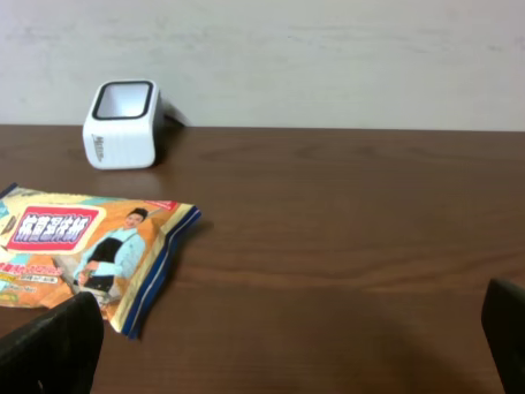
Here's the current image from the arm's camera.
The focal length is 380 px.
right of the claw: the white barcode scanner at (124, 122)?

no

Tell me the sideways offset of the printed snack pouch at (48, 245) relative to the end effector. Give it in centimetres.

left: 19.8

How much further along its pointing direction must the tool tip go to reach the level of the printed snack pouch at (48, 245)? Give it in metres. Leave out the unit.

0.187

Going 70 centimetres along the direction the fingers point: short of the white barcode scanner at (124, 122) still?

no

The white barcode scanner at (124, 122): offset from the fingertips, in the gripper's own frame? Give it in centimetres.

left: 20.4, then down: 5.2, then forward: 38.6

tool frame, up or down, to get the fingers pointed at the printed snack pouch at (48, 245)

down

